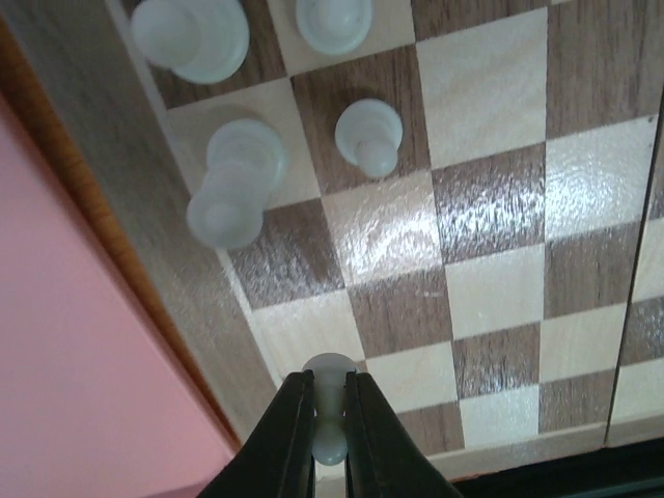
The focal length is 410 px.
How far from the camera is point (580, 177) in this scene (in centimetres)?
10.8

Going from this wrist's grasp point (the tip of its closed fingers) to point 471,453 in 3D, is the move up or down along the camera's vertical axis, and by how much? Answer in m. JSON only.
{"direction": "down", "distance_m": 0.050}

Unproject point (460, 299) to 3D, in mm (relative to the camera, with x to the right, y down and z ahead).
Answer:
(41, 15, 126)

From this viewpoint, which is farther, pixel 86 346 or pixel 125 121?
pixel 86 346

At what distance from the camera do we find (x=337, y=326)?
12.9cm

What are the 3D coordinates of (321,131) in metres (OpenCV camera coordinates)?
(-0.002, -0.029, 0.099)

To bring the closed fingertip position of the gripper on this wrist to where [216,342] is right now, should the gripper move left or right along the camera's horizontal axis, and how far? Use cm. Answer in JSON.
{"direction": "left", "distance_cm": 3.7}

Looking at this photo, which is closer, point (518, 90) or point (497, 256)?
point (518, 90)

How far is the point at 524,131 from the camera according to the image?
101 millimetres

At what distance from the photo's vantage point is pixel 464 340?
135mm

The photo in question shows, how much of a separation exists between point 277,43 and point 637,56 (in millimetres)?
83

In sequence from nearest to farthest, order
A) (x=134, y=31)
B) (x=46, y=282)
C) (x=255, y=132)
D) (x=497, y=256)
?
(x=134, y=31) → (x=255, y=132) → (x=497, y=256) → (x=46, y=282)

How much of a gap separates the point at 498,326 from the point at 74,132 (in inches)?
5.25

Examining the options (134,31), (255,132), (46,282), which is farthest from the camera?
(46,282)

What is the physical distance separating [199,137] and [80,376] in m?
0.12

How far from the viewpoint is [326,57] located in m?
0.09

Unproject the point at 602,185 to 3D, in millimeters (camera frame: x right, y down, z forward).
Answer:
(75, -18, 109)

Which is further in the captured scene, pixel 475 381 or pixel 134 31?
pixel 475 381

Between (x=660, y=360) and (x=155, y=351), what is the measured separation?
183 millimetres

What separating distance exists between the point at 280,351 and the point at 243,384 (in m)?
0.02

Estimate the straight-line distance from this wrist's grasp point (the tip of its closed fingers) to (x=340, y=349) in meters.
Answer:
0.04

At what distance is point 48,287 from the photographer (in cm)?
14.1

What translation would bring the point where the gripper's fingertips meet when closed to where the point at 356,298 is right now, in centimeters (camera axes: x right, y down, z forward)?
(0.8, -2.0, 2.9)

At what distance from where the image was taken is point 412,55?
0.09 m

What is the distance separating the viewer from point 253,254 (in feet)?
0.38

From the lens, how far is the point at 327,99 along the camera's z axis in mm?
95

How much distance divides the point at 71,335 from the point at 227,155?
0.359ft
